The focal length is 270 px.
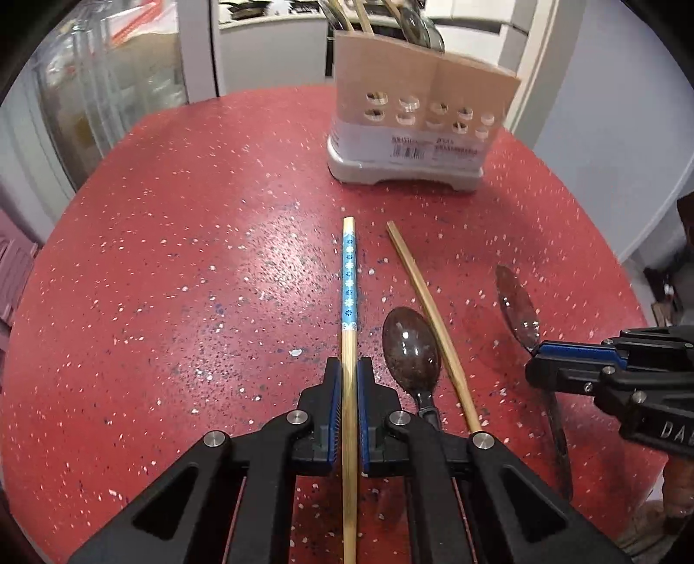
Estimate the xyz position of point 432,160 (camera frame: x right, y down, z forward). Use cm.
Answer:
(7.2, -11.9, 20.5)

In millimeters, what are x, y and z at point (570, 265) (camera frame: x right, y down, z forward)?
(219, -31, 199)

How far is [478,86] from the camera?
0.453 ft

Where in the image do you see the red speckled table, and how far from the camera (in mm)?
[182,260], 165 mm

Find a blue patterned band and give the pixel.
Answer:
(348, 278)

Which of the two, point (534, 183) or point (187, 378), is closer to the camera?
point (187, 378)

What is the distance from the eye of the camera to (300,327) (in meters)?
0.148

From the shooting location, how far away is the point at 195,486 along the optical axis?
0.152 feet

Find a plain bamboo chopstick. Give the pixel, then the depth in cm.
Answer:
(437, 316), 15.1 cm

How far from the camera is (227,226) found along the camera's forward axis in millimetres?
185

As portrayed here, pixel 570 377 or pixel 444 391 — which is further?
pixel 444 391

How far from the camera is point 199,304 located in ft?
0.490

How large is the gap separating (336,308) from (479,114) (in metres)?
0.193

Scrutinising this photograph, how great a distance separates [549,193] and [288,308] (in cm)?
36.0

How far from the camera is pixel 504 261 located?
0.619 ft

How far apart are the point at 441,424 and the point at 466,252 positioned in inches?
5.00

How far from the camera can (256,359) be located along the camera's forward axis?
0.445 feet

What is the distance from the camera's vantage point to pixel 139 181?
0.220 metres

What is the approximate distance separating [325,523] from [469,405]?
0.096 m

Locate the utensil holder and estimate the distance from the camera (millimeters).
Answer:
(417, 126), 174 millimeters

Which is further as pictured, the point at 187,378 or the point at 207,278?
the point at 207,278
